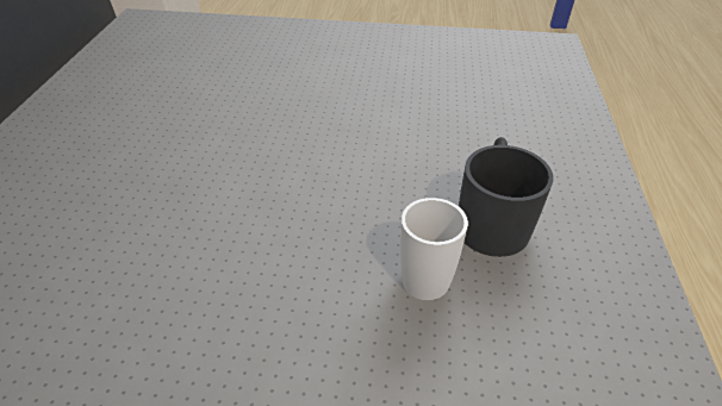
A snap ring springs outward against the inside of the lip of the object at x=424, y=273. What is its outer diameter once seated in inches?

1.7 inches

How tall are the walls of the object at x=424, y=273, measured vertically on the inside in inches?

2.7 inches

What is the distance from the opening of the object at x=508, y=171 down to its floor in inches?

2.6 inches

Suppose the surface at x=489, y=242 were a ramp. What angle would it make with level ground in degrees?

88°

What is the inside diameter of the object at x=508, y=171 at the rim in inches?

2.5 inches

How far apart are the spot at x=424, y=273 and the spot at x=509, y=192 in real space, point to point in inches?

5.6 inches

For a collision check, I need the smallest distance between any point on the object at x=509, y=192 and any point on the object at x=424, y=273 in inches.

1.2 inches

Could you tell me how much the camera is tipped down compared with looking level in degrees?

43°

